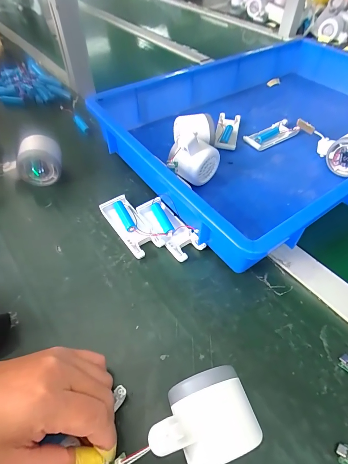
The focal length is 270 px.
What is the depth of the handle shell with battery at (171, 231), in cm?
35.8
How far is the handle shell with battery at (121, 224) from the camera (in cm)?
36.0
